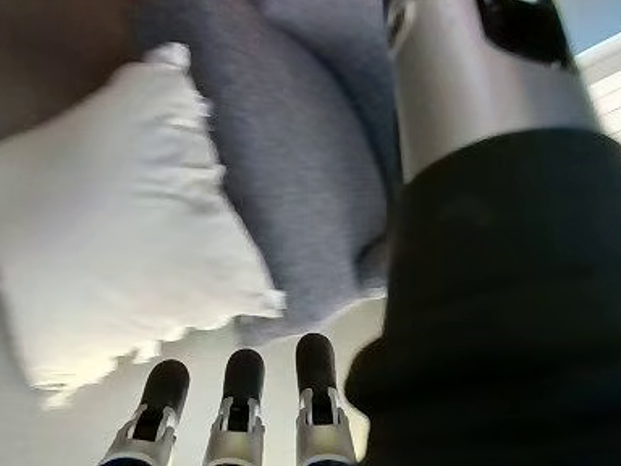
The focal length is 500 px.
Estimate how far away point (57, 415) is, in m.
0.708
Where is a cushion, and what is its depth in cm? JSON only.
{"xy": [105, 220], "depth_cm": 61.7}
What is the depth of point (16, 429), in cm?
65.9
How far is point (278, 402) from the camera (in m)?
1.118
